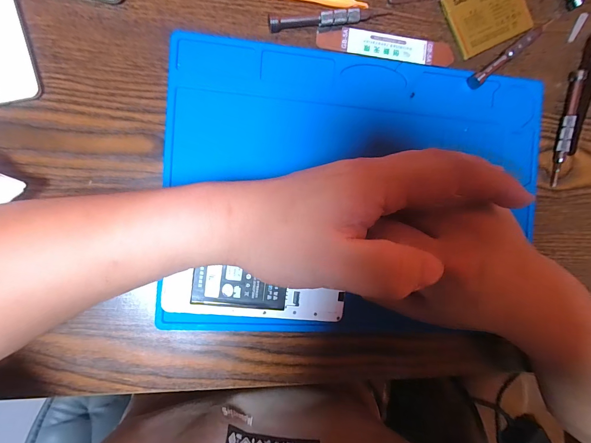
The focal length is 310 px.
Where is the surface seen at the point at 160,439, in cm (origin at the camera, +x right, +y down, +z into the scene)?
(-10.6, 17.1, 24.5)

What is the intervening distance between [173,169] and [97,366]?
161 millimetres

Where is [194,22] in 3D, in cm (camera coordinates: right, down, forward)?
(-7.9, -15.5, 24.2)

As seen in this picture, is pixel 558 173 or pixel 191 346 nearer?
pixel 191 346

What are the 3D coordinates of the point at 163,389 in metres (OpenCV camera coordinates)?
(-0.104, 0.132, 0.246)

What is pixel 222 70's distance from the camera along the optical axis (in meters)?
0.25

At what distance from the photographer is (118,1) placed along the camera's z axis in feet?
0.76

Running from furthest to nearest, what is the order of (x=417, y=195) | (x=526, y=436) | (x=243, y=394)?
1. (x=526, y=436)
2. (x=243, y=394)
3. (x=417, y=195)

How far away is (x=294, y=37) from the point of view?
9.99 inches

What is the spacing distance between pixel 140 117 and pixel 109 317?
15.5 cm

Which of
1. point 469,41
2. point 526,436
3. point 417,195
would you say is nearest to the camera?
point 417,195

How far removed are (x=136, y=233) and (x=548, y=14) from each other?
38.4cm

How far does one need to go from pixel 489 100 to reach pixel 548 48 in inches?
3.14

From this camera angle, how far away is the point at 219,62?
0.24 m

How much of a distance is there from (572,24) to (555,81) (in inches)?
1.98

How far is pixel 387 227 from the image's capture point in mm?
176

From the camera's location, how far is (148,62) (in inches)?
9.41

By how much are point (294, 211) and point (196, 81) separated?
0.516ft

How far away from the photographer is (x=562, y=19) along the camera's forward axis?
286mm

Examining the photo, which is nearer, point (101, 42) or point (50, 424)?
point (101, 42)

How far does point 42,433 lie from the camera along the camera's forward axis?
0.42 meters

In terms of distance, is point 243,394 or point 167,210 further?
point 243,394

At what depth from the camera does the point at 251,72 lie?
248 mm
